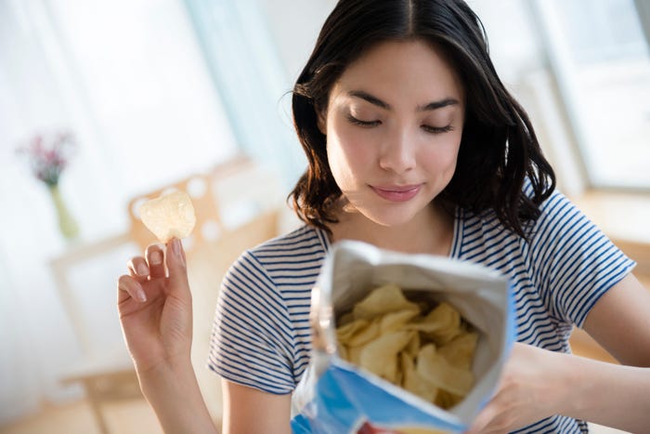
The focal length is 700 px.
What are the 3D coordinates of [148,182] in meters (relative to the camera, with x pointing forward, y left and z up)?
(4.51, 1.14, 0.22)

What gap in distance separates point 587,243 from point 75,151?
3712 millimetres

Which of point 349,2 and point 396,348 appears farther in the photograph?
point 349,2

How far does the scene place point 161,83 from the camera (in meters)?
4.49

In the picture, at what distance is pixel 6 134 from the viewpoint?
4.21 m

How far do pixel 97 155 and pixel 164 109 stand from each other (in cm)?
52

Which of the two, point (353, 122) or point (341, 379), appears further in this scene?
point (353, 122)

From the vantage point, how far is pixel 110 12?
4.33 metres

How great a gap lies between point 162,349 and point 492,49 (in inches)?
107

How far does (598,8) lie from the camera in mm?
2998

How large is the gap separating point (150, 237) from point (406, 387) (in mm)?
2508

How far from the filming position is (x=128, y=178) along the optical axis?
447 cm

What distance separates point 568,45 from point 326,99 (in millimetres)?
2499

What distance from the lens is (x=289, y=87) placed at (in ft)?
14.7

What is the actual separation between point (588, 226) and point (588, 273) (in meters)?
0.09

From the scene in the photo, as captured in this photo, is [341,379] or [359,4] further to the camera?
[359,4]

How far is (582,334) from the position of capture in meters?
2.64

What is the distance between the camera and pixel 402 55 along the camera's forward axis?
3.28ft

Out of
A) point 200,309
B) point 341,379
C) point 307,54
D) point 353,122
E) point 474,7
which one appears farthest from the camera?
point 307,54

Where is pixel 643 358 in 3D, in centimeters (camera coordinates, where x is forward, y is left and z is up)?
(107, -49, -22)

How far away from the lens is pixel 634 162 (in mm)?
3188

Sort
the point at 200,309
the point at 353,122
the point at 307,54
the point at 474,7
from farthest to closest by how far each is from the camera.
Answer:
1. the point at 307,54
2. the point at 474,7
3. the point at 200,309
4. the point at 353,122

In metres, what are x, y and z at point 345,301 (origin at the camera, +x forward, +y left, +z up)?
(0.67, -0.02, -0.08)
